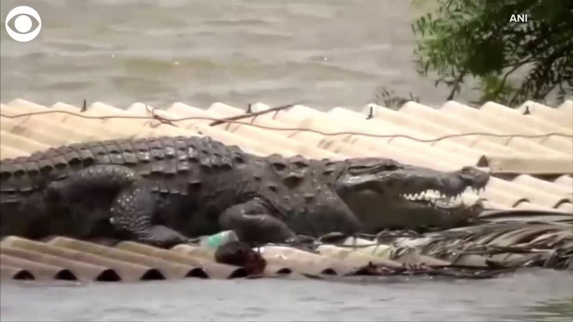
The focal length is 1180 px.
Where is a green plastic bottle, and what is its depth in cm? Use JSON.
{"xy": [218, 239], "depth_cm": 392.5}
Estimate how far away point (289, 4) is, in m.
4.068
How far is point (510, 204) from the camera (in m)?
4.132
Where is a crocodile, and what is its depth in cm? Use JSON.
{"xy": [394, 190], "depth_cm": 409.8}
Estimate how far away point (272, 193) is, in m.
4.051
